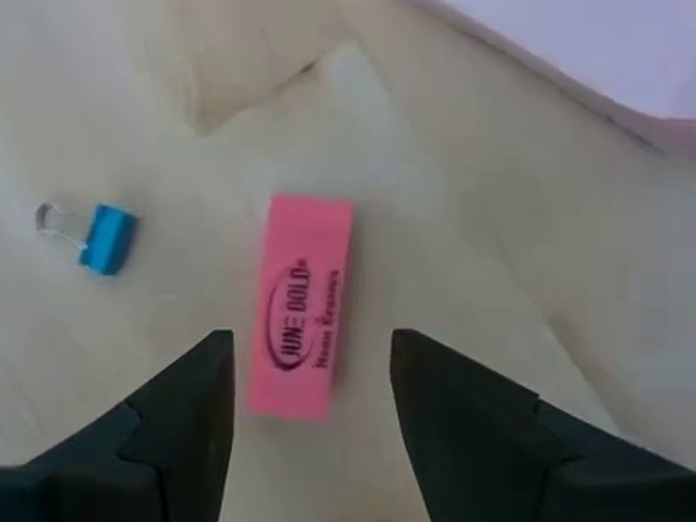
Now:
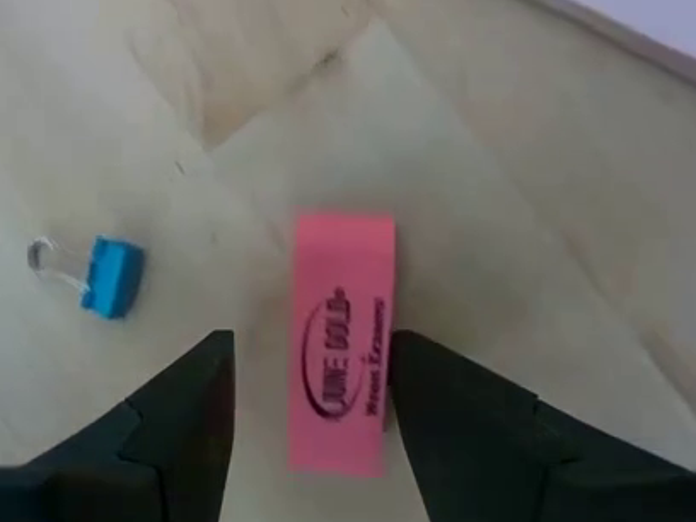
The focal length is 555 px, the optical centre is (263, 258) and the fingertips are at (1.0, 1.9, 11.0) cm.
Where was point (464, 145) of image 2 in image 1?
[412, 151]
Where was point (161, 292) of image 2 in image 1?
[150, 254]
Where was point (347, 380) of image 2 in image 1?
[303, 337]
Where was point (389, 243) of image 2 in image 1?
[346, 225]
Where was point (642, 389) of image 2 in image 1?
[546, 362]
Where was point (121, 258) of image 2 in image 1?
[118, 223]
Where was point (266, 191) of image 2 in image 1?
[247, 175]
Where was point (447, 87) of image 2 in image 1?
[403, 102]
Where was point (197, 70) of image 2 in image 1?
[194, 71]
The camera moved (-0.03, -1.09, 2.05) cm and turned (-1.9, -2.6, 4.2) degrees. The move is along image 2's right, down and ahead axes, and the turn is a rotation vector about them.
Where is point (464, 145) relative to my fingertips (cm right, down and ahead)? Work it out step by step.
Same point in image 1: (412, 151)
Lens distortion: small
Without the rotation = (412, 151) rotated by (1.9, 2.6, -4.2) degrees = (431, 118)
Shift in x = 431 − 464 = -33 px
Pixels from centre = 431 − 263 = 168 px
Depth = (focal length × move right − pixels from centre × move ahead) / shift = (555 × (-0.03) − 168 × 2.05) / (-33) = (-16.65 − 344.4) / (-33) = -361.05 / (-33) = 10.9 cm
Right of the camera = (x − centre x) × depth / focal length = (464 − 263) × 10.9 / 555 = 3.9 cm
Down from the camera = (y − centre y) × depth / focal length = (145 − 258) × 10.9 / 555 = -2.2 cm
Offset = (right, down, depth) − fingertips = (3.9, -2.2, 10.9) − (1.0, 1.9, 11.0) = (2.9, -4.1, -0.1) cm
Is that point where the fingertips would close? no
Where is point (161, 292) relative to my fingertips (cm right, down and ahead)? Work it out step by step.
Same point in image 1: (150, 254)
Lens distortion: small
Without the rotation = (150, 254) rotated by (1.9, 2.6, -4.2) degrees = (175, 243)
Shift in y = 243 − 292 = -49 px
Pixels from centre = 243 − 258 = -15 px
Depth = (focal length × move down − pixels from centre × move ahead) / shift = (555 × (-1.09) − (-15) × 2.05) / (-49) = (-604.95 − (-30.75)) / (-49) = -574.2 / (-49) = 11.7 cm
Right of the camera = (x − centre x) × depth / focal length = (161 − 263) × 11.7 / 555 = -2.2 cm
Down from the camera = (y − centre y) × depth / focal length = (292 − 258) × 11.7 / 555 = 0.7 cm
Offset = (right, down, depth) − fingertips = (-2.2, 0.7, 11.7) − (1.0, 1.9, 11.0) = (-3.2, -1.2, 0.7) cm
Is that point where the fingertips would close? maybe
